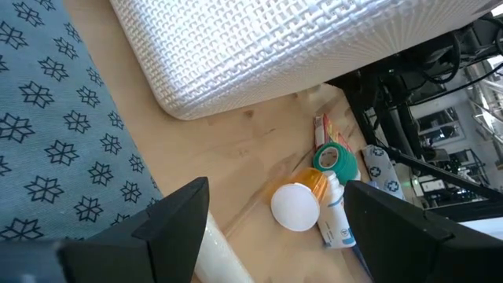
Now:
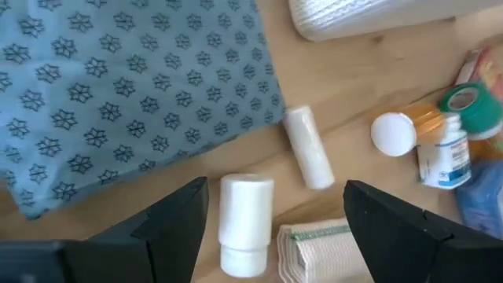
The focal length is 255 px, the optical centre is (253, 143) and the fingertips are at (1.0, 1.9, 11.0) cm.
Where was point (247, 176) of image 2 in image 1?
out of view
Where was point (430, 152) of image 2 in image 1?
[325, 214]
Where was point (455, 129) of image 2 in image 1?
[337, 185]
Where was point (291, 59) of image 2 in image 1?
[164, 144]
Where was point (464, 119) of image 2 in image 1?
[337, 175]
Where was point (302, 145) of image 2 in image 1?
[213, 261]
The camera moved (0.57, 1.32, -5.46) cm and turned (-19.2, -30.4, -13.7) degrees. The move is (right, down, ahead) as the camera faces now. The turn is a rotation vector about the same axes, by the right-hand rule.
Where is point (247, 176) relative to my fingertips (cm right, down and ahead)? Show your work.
Same point in image 1: out of view, so can't triangulate
Depth: about 18.7 cm
Right of the camera = (x - centre x) * depth / focal length = (247 - 253) * 18.7 / 255 = -0.4 cm
Down from the camera = (y - centre y) * depth / focal length = (176 - 143) * 18.7 / 255 = 2.4 cm
From the fingertips = (right, down, depth) - fingertips = (-0.4, 2.4, 18.7) - (1.0, 1.9, 11.0) = (-1.4, 0.5, 7.7) cm
If I closed now, would that point be between the fingertips? no
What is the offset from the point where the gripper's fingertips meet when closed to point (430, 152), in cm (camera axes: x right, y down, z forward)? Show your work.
Same point in image 1: (325, 214)
Lens distortion: small
With the camera's turn undone = (325, 214) rotated by (19.2, 30.4, 13.7) degrees = (489, 173)
Shift in x = 489 - 430 = 59 px
Pixels from centre = 489 - 253 = 236 px
Depth = (focal length * move right - pixels from centre * move ahead) / shift = (255 * 0.57 - 236 * (-5.46)) / 59 = (145.35 - (-1288.56)) / 59 = 1433.91 / 59 = 24.3 cm
Right of the camera: about 17.0 cm
Down from the camera: about 0.9 cm
From the fingertips = (right, down, depth) - fingertips = (17.0, 0.9, 24.3) - (1.0, 1.9, 11.0) = (16.0, -1.0, 13.3) cm
If I closed now, would that point be between the fingertips? no
